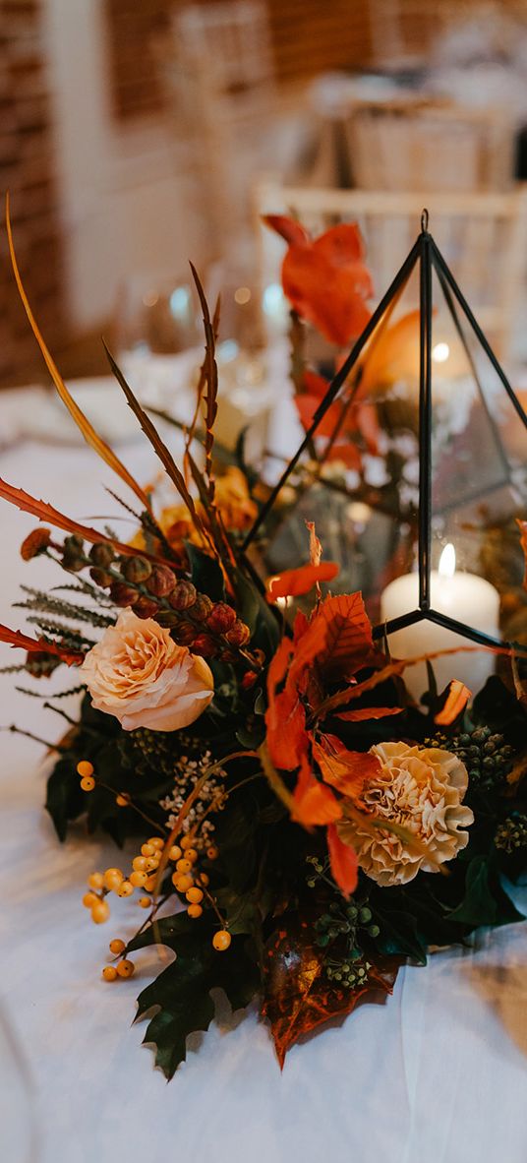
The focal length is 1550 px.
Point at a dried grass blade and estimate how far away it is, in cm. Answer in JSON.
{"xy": [158, 445], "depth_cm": 82.3}
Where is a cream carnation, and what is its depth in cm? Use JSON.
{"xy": [412, 809], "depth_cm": 81.9}
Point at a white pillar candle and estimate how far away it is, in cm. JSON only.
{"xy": [439, 638], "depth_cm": 92.3}
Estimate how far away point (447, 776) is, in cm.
83.1
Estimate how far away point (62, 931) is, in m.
0.898
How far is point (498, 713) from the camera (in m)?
0.903
